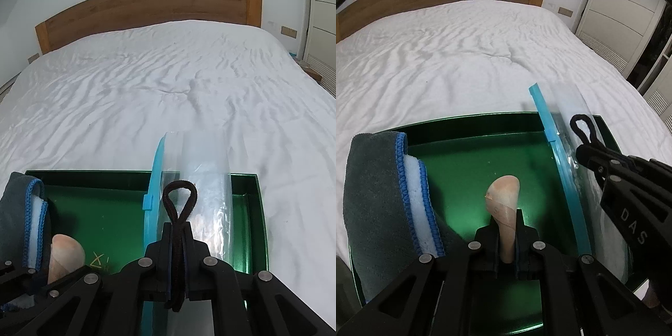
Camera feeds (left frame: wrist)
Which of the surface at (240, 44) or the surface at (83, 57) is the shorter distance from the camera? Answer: It's the surface at (240, 44).
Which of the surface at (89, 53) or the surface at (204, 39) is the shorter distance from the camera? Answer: It's the surface at (204, 39).
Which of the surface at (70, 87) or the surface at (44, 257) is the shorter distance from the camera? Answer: It's the surface at (44, 257).
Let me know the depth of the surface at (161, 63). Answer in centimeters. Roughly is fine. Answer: The camera is 44 centimeters from the surface at (161, 63).
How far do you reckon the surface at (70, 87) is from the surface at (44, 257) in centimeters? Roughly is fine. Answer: I'd say 45 centimeters.
